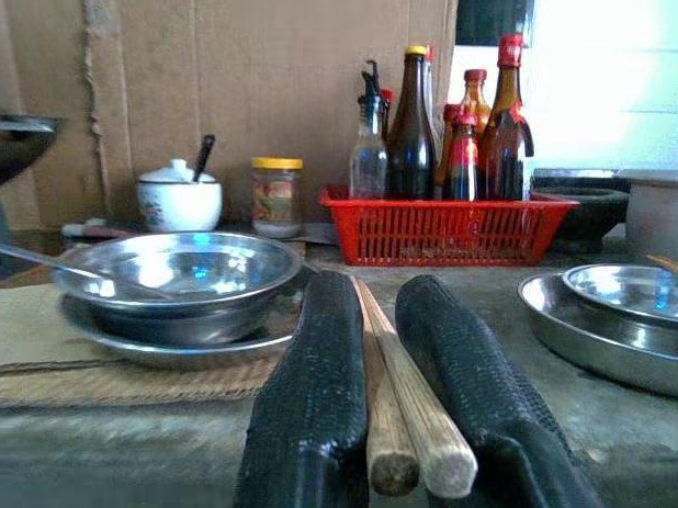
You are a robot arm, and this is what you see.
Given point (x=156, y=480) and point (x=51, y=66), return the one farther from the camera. Point (x=51, y=66)
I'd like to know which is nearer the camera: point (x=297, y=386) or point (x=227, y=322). Point (x=297, y=386)
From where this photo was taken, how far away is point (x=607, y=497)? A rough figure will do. 22cm
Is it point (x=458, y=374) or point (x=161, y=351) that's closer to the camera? Point (x=458, y=374)
